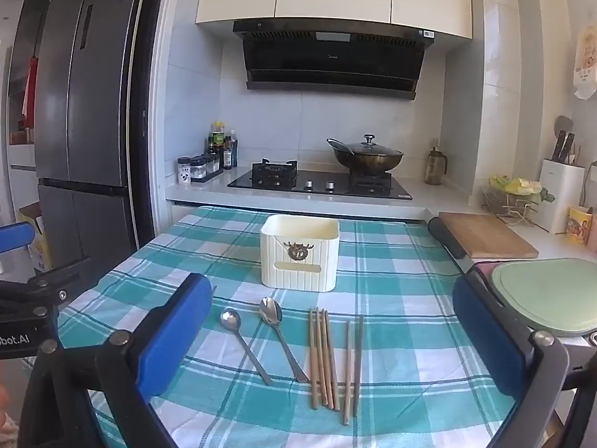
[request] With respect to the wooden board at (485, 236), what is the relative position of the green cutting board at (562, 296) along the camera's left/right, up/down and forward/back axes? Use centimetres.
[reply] 3.7 cm right / 8.4 cm down / 30.7 cm back
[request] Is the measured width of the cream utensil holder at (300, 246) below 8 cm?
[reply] nope
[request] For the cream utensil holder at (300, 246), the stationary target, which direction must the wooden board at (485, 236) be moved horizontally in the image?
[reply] left
